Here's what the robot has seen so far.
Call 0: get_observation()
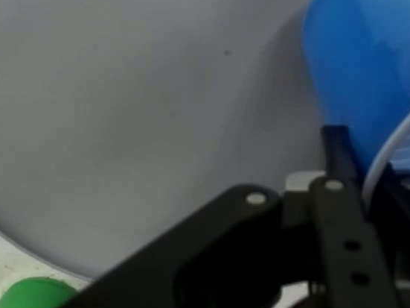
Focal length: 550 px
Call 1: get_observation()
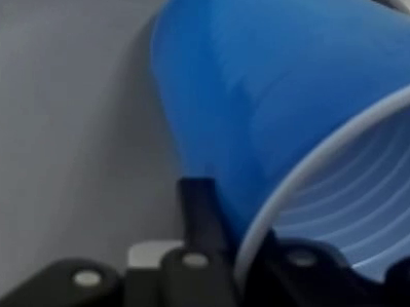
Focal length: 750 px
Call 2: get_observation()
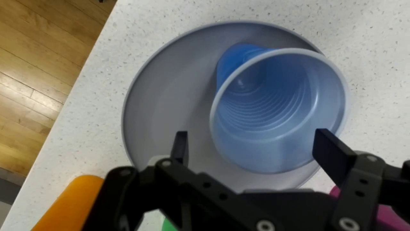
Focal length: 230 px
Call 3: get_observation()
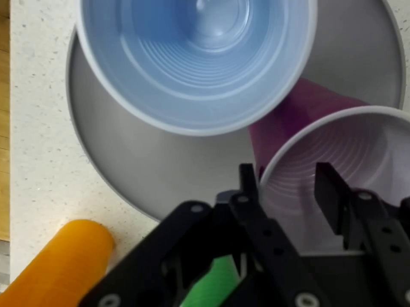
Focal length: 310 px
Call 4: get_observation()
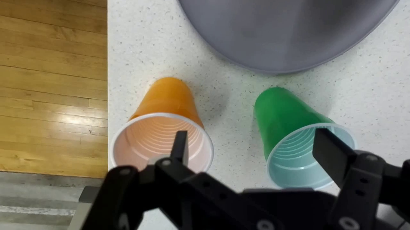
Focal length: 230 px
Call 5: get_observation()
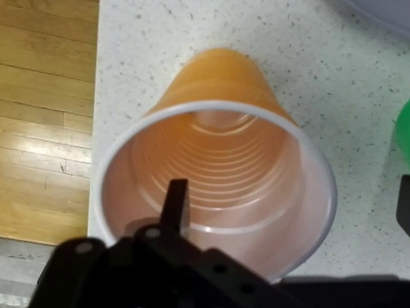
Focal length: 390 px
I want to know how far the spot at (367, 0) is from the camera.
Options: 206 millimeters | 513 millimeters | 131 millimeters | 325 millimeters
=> 206 millimeters
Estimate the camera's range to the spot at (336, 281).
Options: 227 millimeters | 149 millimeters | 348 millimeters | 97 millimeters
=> 97 millimeters
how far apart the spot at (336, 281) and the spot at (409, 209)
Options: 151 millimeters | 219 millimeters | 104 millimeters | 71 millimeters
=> 71 millimeters
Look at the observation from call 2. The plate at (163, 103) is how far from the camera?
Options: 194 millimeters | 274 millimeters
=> 274 millimeters
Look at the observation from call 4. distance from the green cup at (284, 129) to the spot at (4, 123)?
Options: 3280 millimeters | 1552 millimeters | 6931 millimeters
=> 1552 millimeters
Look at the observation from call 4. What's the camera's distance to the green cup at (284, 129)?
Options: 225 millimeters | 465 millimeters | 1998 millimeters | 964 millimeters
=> 225 millimeters
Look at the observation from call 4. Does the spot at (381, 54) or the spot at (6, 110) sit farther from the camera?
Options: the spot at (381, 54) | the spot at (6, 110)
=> the spot at (6, 110)
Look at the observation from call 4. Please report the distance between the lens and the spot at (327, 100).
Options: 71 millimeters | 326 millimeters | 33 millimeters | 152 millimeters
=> 326 millimeters
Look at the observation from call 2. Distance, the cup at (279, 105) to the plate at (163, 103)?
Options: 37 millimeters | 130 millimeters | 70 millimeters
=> 130 millimeters
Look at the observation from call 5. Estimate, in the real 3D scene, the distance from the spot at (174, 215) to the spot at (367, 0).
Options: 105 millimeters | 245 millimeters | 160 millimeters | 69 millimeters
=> 160 millimeters
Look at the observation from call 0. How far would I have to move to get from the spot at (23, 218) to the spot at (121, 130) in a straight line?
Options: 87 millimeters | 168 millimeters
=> 87 millimeters
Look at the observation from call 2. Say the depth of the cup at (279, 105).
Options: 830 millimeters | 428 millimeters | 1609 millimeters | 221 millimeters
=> 221 millimeters
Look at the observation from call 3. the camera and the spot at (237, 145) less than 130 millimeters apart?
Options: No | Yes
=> No
